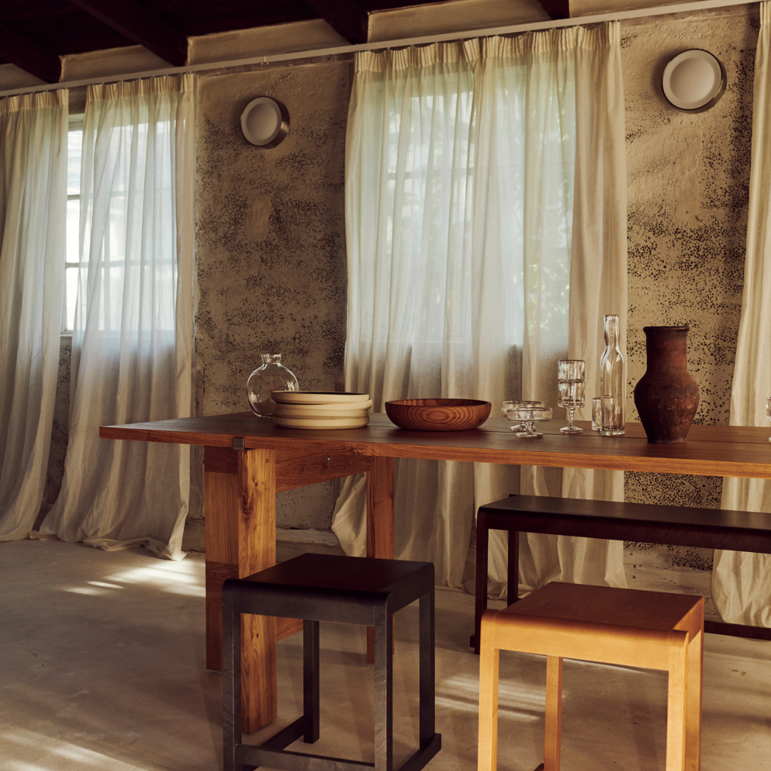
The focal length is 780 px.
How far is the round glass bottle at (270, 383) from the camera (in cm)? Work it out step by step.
Edge pixels: (292, 372), (253, 411)
Physical size ≈ 17.1 cm
Size in pixels = √((292 - 253)² + (411 - 372)²) = 55 px
Depth = focal length · physical size / size in pixels = 780 · 17.1 / 55 = 242.5 cm
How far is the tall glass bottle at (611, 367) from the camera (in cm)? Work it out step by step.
Edge pixels: (611, 314), (612, 435)
Physical size ≈ 30.8 cm
Size in pixels = √((612 - 611)² + (435 - 314)²) = 121 px
Depth = focal length · physical size / size in pixels = 780 · 30.8 / 121 = 198.5 cm
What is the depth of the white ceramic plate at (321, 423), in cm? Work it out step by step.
Edge pixels: (274, 422), (368, 422)
Physical size ≈ 25.0 cm
Size in pixels = 368 - 274 = 94 px
Depth = focal length · physical size / size in pixels = 780 · 25.0 / 94 = 207.4 cm
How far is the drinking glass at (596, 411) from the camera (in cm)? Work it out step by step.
Edge pixels: (596, 397), (596, 430)
Physical size ≈ 8.9 cm
Size in pixels = 430 - 397 = 33 px
Depth = focal length · physical size / size in pixels = 780 · 8.9 / 33 = 210.4 cm
